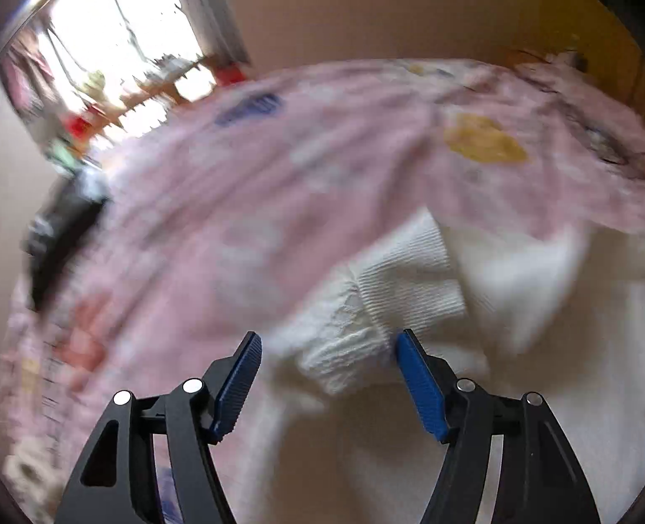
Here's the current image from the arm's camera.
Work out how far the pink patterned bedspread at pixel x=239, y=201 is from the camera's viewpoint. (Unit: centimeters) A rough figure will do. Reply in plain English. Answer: The pink patterned bedspread at pixel x=239, y=201 appears at a camera distance of 29 cm.
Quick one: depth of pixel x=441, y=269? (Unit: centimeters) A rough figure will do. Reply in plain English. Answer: Measured from the camera, pixel x=441, y=269 is 12 cm away.
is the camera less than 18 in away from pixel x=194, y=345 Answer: Yes.
